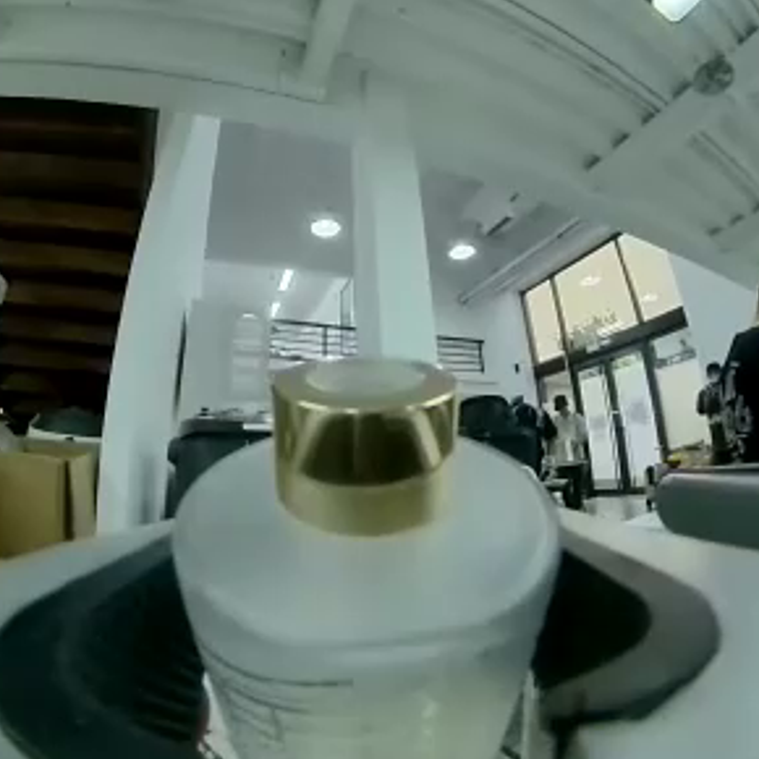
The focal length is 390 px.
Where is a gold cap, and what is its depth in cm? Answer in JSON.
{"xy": [362, 441], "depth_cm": 6.6}
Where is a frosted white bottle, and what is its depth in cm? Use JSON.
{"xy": [362, 647], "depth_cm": 5.5}
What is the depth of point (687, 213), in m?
2.564
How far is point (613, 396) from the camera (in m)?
5.724
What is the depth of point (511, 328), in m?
7.521
